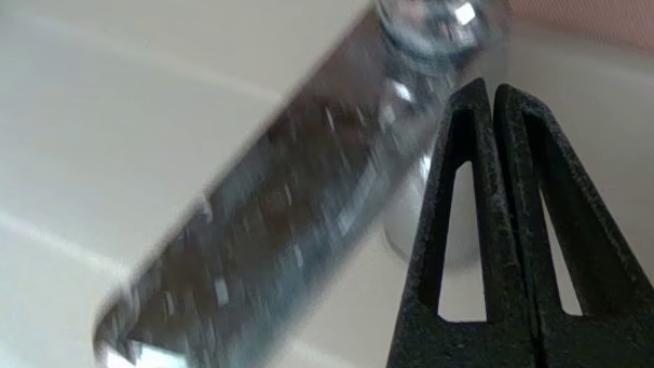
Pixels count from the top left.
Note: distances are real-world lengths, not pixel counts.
The estimated distance from the spot at pixel 308,3 to the spot at pixel 192,108 is 9.3cm.
The estimated distance from the spot at pixel 396,49 to the spot at pixel 29,165 is 22.2cm.
The estimated distance from the spot at pixel 174,54 to the spot at pixel 380,196 is 23.6cm.
Seen from the camera, the spot at pixel 308,3 lies at a depth of 31.3cm.
Of the spot at pixel 29,165 and the spot at pixel 396,49, the shallower in depth is the spot at pixel 396,49.
Looking at the spot at pixel 178,93 and the spot at pixel 380,196, what sits nearer the lens is the spot at pixel 380,196.
